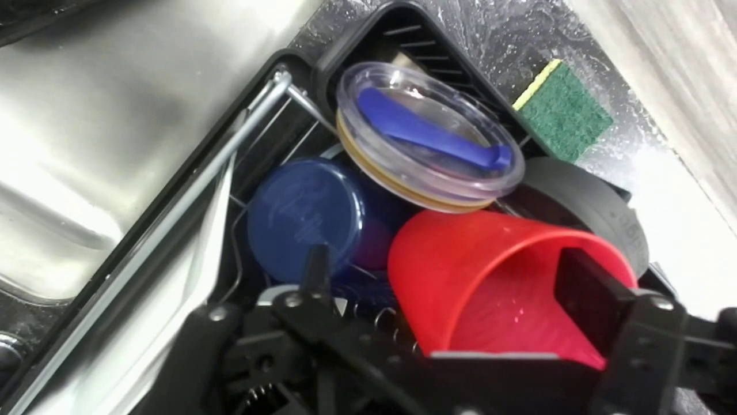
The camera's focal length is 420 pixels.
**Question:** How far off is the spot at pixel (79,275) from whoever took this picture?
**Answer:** ~404 mm

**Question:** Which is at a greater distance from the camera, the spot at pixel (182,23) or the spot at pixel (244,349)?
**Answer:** the spot at pixel (182,23)

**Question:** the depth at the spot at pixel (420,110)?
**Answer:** ~191 mm

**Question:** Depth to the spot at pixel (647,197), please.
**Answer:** ~434 mm

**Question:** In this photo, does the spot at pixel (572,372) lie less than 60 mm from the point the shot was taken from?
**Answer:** no

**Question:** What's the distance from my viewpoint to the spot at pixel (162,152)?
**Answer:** ~457 mm

